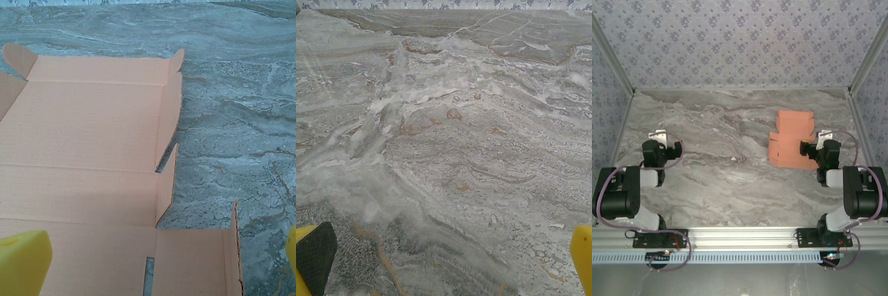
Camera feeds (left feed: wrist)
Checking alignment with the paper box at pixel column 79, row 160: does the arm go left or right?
Easy: left.
